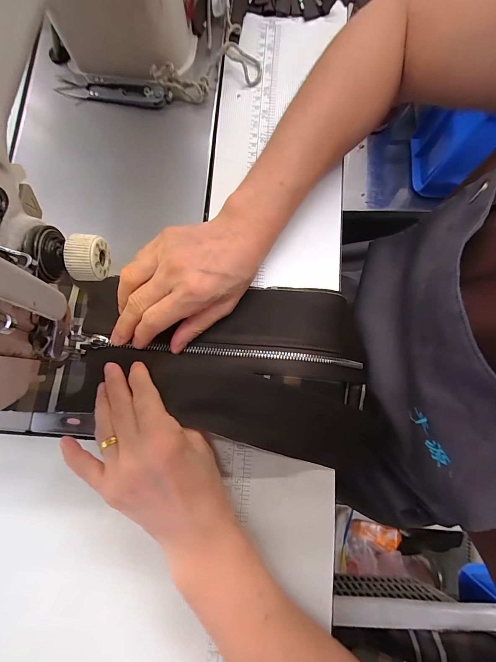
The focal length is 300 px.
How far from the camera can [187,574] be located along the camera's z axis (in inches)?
7.14

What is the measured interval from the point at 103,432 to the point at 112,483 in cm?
3.5

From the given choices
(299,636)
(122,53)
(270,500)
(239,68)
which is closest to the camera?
(299,636)

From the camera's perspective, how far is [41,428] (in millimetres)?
237

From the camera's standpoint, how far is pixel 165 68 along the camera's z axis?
0.275 meters

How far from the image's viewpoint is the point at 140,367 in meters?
0.231

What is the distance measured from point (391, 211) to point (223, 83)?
0.395m

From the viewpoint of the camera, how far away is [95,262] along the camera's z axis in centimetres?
12.8

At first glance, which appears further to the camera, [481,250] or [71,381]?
[71,381]

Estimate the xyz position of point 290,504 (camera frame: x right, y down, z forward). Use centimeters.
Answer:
(3.3, 13.4, 23.4)

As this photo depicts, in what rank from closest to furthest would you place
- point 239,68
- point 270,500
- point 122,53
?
point 270,500 < point 122,53 < point 239,68

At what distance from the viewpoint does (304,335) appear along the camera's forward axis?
0.245 metres

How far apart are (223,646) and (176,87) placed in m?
0.420

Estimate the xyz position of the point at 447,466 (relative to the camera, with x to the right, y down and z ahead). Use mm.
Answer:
(127, 86, 193)

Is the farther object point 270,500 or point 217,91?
point 217,91

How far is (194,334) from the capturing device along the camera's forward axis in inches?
9.28

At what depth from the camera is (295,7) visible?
30.4 cm

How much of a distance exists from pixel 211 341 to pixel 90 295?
10.7 centimetres

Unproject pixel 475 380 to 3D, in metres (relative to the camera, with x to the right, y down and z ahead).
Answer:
(0.118, 0.026, 0.157)

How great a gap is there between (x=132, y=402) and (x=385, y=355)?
0.737 ft

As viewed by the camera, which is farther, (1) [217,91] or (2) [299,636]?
(1) [217,91]

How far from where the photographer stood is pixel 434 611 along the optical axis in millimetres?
322

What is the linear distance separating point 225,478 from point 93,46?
379 millimetres
